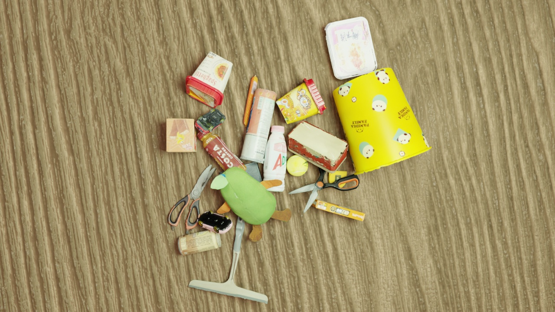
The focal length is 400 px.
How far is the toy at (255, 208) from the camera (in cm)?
113.9
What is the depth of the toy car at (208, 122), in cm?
115.6
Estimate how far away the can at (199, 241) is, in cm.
117.4
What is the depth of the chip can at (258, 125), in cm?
118.5
